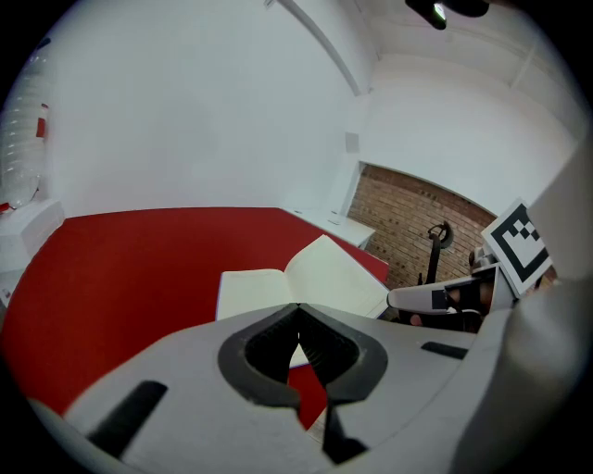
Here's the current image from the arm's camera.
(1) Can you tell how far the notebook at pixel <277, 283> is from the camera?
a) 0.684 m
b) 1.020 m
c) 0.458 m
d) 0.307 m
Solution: d) 0.307 m
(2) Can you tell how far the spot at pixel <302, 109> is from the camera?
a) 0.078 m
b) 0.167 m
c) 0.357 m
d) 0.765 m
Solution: d) 0.765 m
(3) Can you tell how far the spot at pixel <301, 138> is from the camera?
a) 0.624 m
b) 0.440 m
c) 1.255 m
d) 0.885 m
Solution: d) 0.885 m
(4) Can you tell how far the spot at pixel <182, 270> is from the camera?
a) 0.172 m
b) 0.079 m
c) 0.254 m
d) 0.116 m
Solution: c) 0.254 m
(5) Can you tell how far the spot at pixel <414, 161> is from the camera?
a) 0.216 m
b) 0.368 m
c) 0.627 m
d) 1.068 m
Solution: d) 1.068 m
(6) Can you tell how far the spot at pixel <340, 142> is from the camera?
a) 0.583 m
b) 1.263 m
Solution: b) 1.263 m
